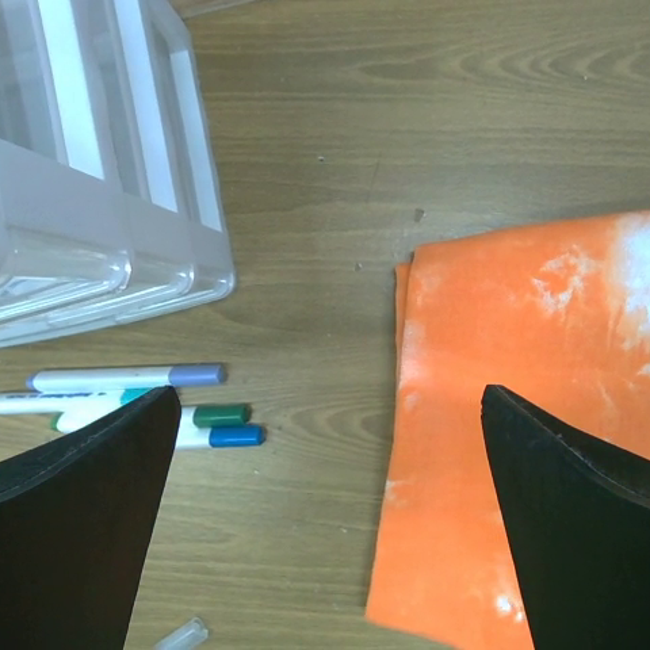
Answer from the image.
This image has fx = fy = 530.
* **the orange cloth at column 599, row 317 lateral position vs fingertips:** 0.136 meters right
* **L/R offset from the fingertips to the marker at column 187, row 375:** 0.090 meters left
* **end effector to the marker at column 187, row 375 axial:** 0.103 meters
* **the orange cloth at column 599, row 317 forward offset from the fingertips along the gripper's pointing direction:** 0.098 meters
